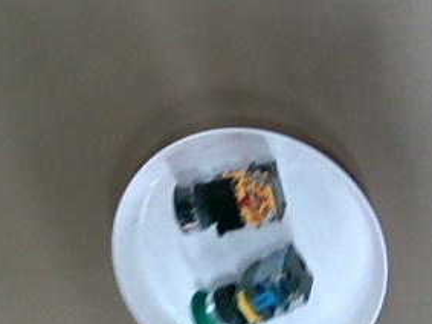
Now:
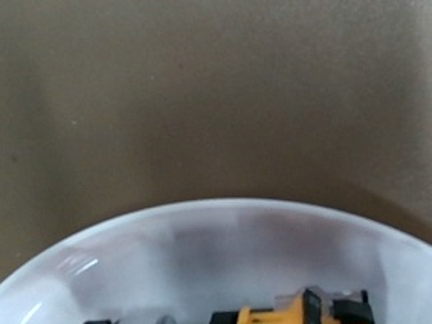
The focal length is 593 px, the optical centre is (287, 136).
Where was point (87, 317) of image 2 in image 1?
[175, 180]
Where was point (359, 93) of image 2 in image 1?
[276, 83]
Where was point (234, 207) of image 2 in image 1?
[229, 132]
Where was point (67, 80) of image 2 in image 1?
[160, 85]
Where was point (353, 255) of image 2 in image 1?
[277, 148]
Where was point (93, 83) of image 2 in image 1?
[171, 85]
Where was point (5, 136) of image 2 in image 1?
[137, 109]
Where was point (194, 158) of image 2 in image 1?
[213, 113]
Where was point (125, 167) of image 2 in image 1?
[186, 119]
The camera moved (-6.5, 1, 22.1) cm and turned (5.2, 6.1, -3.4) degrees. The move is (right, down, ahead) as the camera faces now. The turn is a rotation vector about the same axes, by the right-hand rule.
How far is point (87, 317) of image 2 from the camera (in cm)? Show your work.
Match in image 1: (175, 180)
Lens distortion: small
Without the rotation = (175, 180) rotated by (-5.2, -6.1, 3.4) degrees = (102, 228)
Shift in y = 228 − 317 = -89 px
Pixels from centre = 228 − 136 = 92 px
Depth = (focal length × move down − pixels from centre × move ahead) / shift = (593 × 1 − 92 × 22.1) / (-89) = (593 − 2033.2) / (-89) = -1440.2 / (-89) = 16.2 cm
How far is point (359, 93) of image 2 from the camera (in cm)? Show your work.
Match in image 1: (276, 83)
Lens distortion: small
Without the rotation = (276, 83) rotated by (-5.2, -6.1, 3.4) degrees = (214, 134)
Shift in x = 214 − 359 = -145 px
Pixels from centre = 214 − 287 = -73 px
Depth = (focal length × move right − pixels from centre × move ahead) / shift = (593 × (-6.5) − (-73) × 22.1) / (-145) = (-3854.5 − (-1613.3)) / (-145) = -2241.2 / (-145) = 15.5 cm
